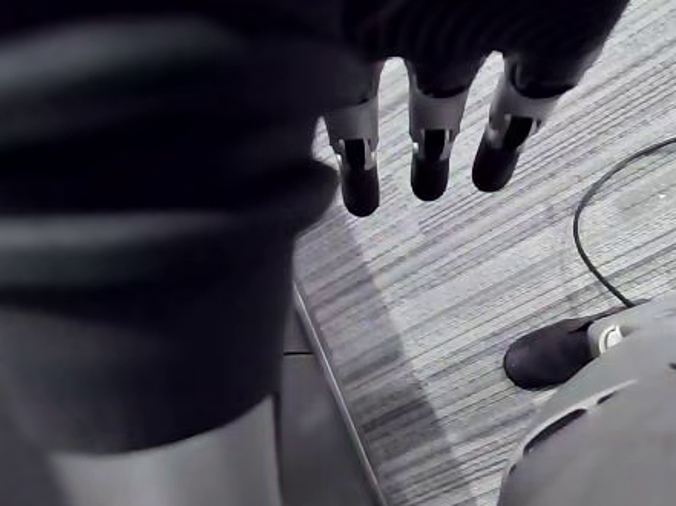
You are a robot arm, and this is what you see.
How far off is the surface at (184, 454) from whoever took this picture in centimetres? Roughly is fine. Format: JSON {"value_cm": 6}
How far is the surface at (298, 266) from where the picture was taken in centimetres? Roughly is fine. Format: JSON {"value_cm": 72}
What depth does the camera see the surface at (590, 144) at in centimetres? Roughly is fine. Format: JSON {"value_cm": 57}
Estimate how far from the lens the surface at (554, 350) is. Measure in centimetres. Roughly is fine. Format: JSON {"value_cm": 51}
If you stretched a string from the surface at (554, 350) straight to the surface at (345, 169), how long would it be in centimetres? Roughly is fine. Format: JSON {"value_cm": 46}
